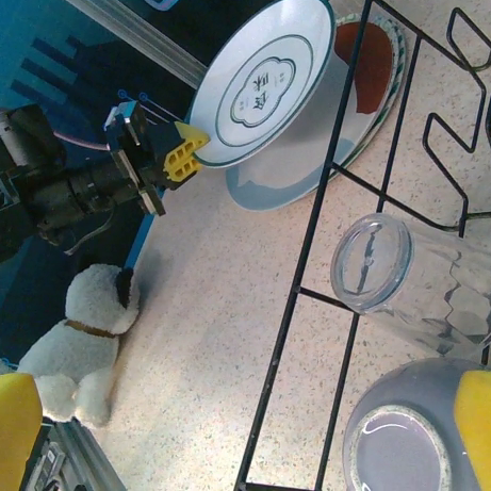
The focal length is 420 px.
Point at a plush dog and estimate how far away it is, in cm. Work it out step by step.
Position in the image: (84, 342)
Opposite edges: (55, 421), (98, 265)
Span in pixels = √((98 - 55)² + (421 - 265)²) = 162 px
Real span ≈ 22.9 cm
Distance = focal length × real span / span in pixels = 420 × 22.9 / 162 = 59.4 cm
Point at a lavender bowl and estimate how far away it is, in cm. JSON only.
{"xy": [404, 443], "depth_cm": 18.7}
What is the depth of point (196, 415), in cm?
45.6
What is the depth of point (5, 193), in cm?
40.6
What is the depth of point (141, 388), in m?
0.574
